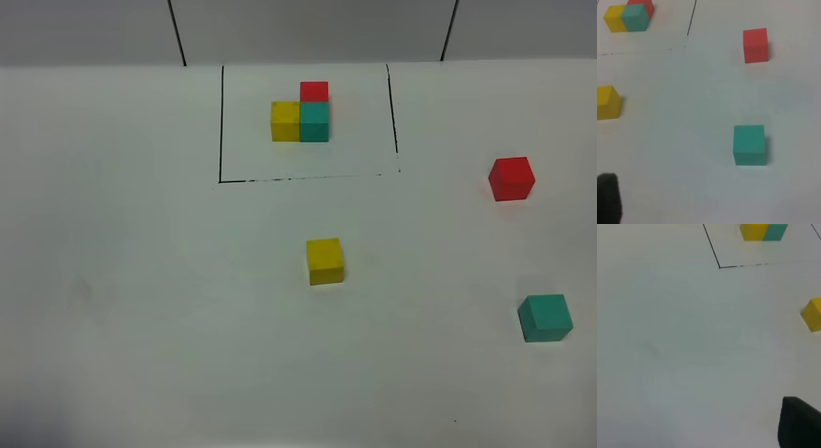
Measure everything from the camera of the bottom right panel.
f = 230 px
To be in line with the yellow cube seen at (817, 314), the fingertips should slide 24.1 cm right.
The yellow cube seen at (817, 314) lies at roughly 40.5 cm from the camera.
